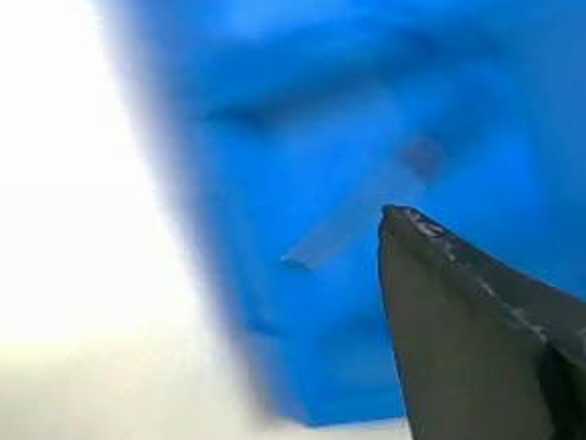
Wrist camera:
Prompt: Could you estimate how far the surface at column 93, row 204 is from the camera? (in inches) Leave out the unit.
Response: 14.0

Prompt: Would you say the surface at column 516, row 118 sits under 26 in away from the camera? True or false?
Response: true

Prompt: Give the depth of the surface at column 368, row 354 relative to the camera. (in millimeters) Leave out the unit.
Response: 384

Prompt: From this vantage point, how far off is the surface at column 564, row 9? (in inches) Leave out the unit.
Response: 17.1

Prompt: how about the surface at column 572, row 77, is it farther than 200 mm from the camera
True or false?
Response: true

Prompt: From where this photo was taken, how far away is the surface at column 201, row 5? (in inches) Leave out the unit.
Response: 15.0

